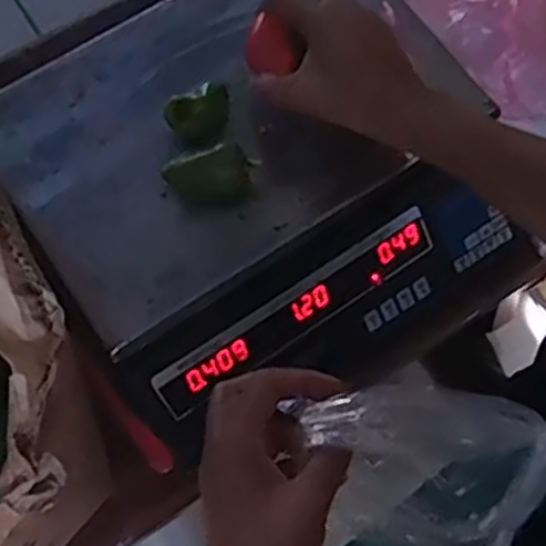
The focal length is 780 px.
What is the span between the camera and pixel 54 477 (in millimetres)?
386

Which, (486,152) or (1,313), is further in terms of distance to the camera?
(486,152)

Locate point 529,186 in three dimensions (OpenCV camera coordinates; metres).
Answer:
(0.147, -0.049, 0.444)

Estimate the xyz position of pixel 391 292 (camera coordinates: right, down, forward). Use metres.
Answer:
(0.096, 0.016, 0.629)

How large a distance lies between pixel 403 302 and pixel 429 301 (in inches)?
1.07

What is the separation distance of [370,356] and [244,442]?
10.54 inches

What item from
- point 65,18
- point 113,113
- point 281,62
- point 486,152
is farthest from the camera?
point 65,18

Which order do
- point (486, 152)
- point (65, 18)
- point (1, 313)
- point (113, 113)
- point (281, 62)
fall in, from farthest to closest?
point (65, 18) > point (113, 113) > point (281, 62) > point (486, 152) > point (1, 313)

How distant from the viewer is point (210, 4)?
0.63 meters

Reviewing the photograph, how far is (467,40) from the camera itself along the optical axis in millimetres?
638

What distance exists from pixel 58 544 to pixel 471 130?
1.168ft

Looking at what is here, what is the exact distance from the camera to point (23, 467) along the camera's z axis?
1.225 ft

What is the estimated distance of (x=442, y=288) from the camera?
0.63m

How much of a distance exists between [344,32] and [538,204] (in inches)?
6.79

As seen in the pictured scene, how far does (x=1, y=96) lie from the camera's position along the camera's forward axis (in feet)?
2.01

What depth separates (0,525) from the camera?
0.38 m

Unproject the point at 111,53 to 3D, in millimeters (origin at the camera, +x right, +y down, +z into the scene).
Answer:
(-122, -166, 603)

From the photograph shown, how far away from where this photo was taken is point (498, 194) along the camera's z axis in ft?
1.51

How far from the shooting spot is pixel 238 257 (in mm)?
560

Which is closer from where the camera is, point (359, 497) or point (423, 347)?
point (359, 497)

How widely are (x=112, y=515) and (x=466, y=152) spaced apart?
1.214 feet

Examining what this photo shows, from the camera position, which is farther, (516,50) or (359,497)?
(516,50)

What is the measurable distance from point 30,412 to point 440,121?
0.946 ft
